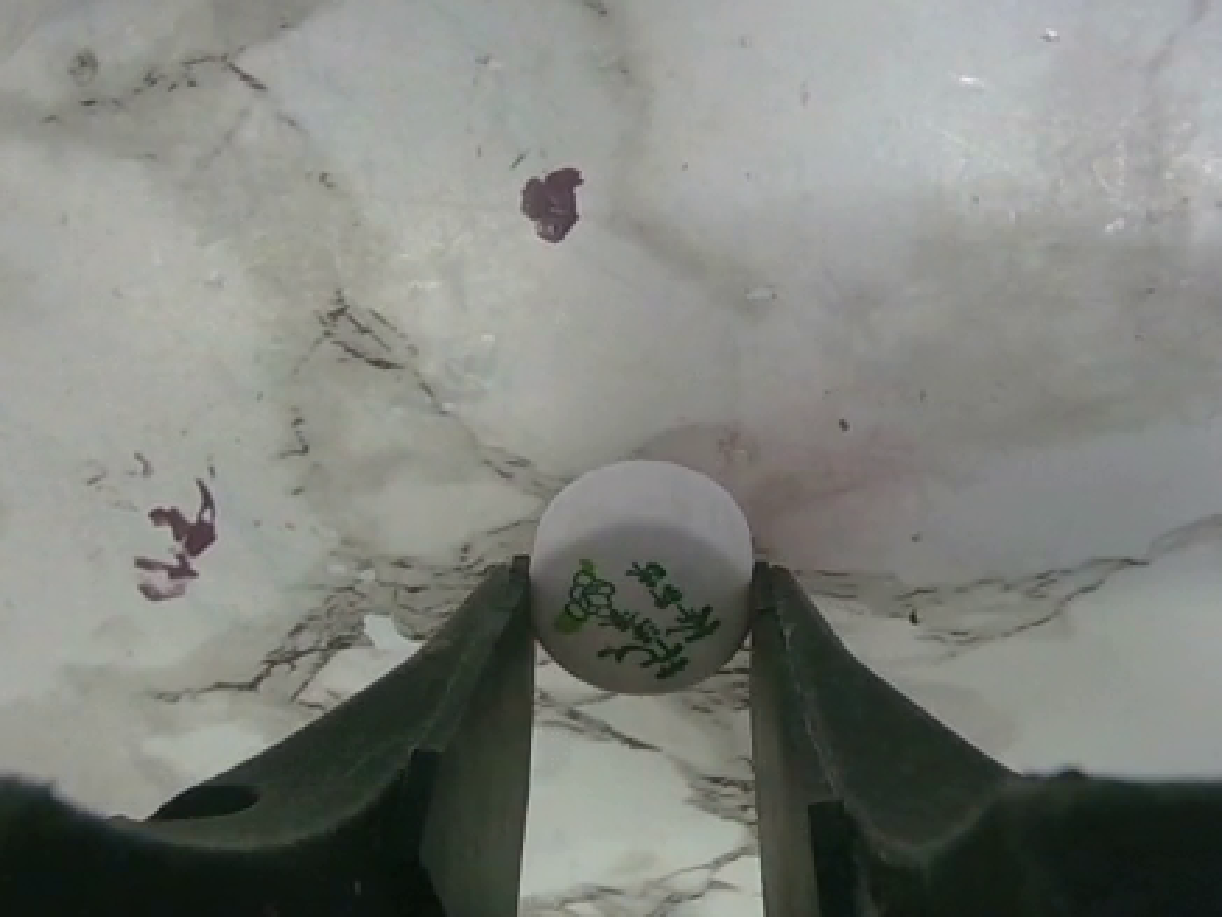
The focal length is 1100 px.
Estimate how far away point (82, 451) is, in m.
0.163
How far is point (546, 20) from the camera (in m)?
0.130
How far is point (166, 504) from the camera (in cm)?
16.7
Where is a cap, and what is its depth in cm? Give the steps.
Position in the image: (641, 552)
Opposite edges: (643, 462), (643, 691)
Size in pixels = 691 - 462 = 229 px
True size ≈ 3.0 cm
Distance from the camera = focal length * true size / size in pixels = 1100 * 3.0 / 229 = 14.4 cm
